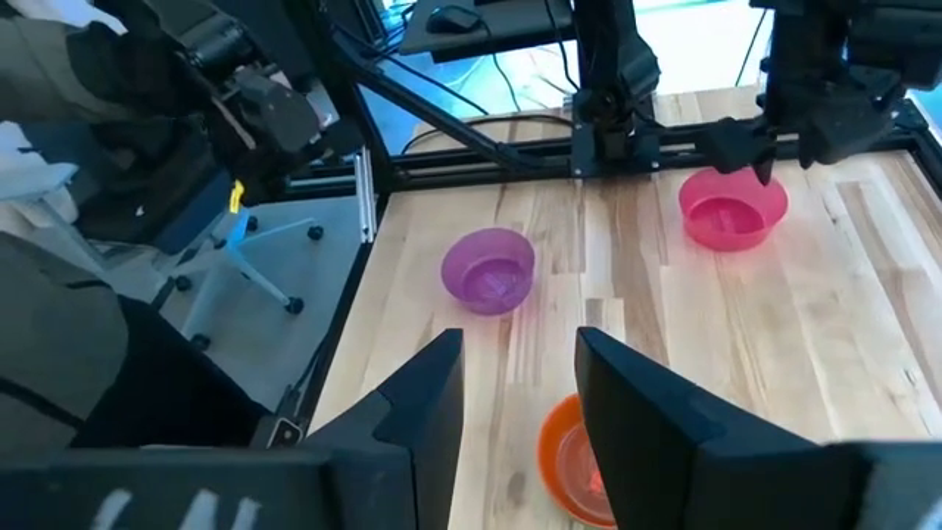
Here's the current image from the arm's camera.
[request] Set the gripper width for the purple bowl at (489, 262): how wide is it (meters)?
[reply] Somewhere near 0.120 meters.
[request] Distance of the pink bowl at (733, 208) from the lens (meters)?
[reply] It's about 0.616 meters away.
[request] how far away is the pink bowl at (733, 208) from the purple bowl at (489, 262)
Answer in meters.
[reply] I get 0.327 meters.
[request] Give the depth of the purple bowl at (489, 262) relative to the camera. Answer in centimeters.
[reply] Depth: 65.2 centimeters.
